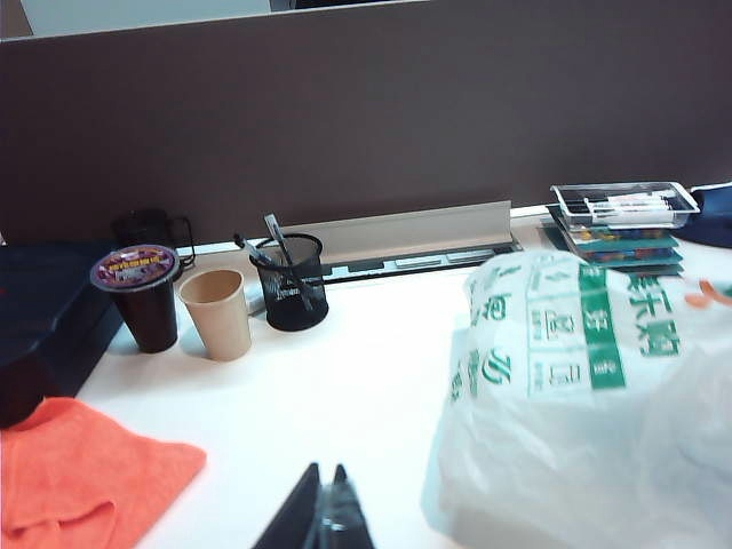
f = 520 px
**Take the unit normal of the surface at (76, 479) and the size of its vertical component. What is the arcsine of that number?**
84 deg

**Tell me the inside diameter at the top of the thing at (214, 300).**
6.6 cm

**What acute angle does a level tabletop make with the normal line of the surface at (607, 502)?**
25 deg

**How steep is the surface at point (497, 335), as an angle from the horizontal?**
16 deg

